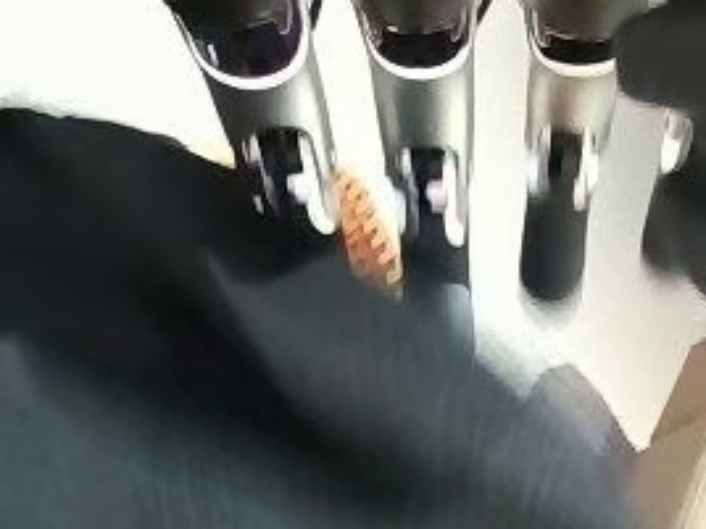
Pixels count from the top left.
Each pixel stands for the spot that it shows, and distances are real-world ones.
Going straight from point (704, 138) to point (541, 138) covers 8.4 cm.
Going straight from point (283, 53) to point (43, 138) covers 5.4 cm.
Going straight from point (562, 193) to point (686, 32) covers 9.2 cm.
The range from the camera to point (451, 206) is 16.2 cm.
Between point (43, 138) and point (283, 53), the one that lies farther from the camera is point (43, 138).
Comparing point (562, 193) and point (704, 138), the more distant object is point (562, 193).
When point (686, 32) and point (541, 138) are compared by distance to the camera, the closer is point (686, 32).
